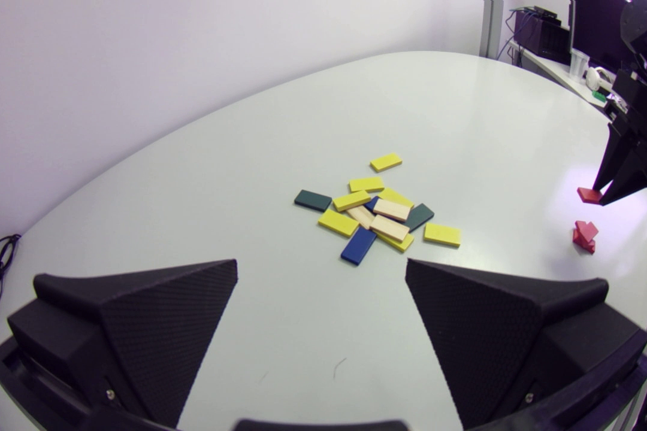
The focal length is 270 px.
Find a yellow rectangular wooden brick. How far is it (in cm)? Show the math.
Position in the image: (353, 199)
Edges: (334, 206), (368, 194)
Apparent size = sqrt((368 - 334)**2 + (206 - 194)**2) = 36 px
Real size ~ 4.2 cm
Distance from the camera = focal length * real size / apparent size = 270 * 4.2 / 36 = 31.5 cm
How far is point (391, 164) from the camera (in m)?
0.36
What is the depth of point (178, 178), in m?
0.41
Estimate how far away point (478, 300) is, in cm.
6.1
